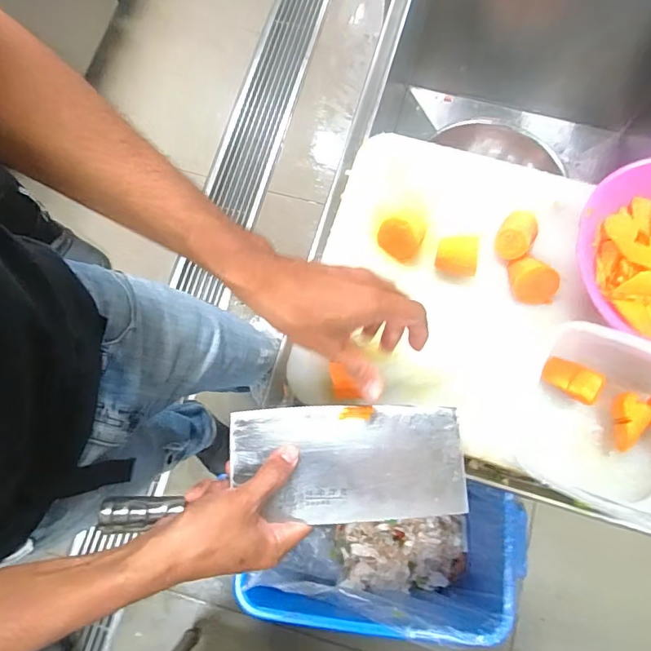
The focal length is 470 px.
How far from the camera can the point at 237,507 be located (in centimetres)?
38.3

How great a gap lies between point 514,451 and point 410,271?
217mm

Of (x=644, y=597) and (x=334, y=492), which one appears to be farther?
(x=644, y=597)

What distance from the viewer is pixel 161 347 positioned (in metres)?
0.599

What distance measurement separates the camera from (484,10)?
0.913m

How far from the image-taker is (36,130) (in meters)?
0.314

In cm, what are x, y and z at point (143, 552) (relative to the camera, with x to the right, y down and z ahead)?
(-13.4, 16.7, 34.7)

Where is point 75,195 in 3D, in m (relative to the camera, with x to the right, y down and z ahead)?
(-0.189, -0.098, 0.357)

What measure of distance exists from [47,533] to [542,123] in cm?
116.8

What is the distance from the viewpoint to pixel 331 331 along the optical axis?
14.65 inches

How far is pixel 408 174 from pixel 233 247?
0.946ft

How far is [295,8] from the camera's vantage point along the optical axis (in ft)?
5.647

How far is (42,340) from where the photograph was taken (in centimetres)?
35.7

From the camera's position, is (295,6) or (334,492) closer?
(334,492)

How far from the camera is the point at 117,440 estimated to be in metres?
0.545

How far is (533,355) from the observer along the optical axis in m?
0.499

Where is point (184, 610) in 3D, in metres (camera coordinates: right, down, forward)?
(-0.367, 0.744, 1.232)

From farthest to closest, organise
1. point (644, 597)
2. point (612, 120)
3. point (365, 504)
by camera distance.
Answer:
1. point (644, 597)
2. point (612, 120)
3. point (365, 504)

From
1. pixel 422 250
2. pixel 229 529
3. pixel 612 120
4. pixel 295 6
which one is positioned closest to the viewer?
pixel 229 529

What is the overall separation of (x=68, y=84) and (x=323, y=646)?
135.0cm

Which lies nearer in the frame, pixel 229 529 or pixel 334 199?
pixel 229 529

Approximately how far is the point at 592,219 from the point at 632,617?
112.0 cm

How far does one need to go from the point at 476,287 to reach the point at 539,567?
1.015m
